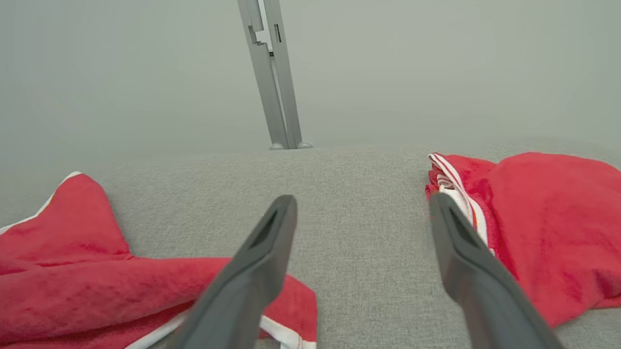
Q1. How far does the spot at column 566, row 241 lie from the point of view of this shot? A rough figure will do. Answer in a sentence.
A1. The spot at column 566, row 241 has a depth from the camera of 24 centimetres.

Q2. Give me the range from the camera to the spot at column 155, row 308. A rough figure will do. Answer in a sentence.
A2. The distance from the camera to the spot at column 155, row 308 is 23 centimetres.

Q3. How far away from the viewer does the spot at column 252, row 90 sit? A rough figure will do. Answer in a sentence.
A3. The distance between the lens and the spot at column 252, row 90 is 77 centimetres.

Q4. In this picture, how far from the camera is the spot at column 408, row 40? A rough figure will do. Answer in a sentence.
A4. The camera is separated from the spot at column 408, row 40 by 66 centimetres.

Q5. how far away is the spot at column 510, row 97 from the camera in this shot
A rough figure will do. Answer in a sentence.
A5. From the lens, the spot at column 510, row 97 is about 68 centimetres away.

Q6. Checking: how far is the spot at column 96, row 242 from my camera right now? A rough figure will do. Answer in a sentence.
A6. The depth of the spot at column 96, row 242 is 32 centimetres.

